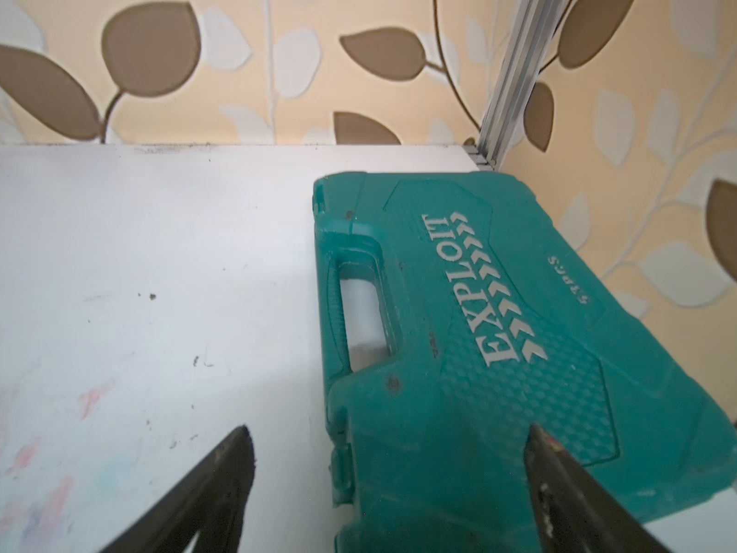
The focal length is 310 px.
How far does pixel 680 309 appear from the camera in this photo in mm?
241

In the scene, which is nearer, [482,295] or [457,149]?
[482,295]

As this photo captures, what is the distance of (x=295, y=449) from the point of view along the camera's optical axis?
17.6 cm

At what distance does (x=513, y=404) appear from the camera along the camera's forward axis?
0.466 feet

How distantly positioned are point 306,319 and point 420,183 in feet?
0.48

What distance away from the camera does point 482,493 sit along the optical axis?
116 mm

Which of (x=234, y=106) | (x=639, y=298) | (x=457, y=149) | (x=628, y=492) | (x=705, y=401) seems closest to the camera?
(x=628, y=492)

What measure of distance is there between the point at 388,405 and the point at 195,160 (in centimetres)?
37.0

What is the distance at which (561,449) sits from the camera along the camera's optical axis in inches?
3.11

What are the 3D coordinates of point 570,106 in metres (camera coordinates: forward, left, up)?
(0.339, -0.230, 0.180)

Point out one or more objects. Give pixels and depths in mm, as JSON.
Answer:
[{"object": "green tool case", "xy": [488, 334], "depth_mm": 168}]

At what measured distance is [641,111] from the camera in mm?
266

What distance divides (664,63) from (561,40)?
133mm

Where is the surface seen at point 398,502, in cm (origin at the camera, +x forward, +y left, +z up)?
(11.3, -1.1, -7.6)

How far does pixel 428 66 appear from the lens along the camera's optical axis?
40.4 cm

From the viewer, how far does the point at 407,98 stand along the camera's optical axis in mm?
424

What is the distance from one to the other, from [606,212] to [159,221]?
43.6 cm

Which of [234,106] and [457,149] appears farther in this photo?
[457,149]
